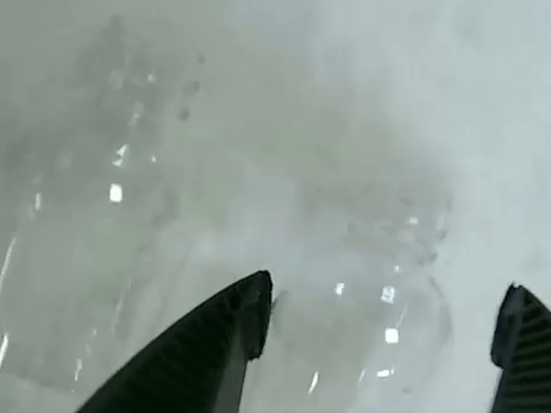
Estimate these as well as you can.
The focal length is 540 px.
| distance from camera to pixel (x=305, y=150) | 131 millimeters |
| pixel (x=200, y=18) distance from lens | 123 millimeters |
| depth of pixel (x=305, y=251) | 139 millimeters |
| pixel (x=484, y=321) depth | 143 millimeters |
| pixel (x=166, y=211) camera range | 138 millimeters |
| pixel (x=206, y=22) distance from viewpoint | 124 millimeters |
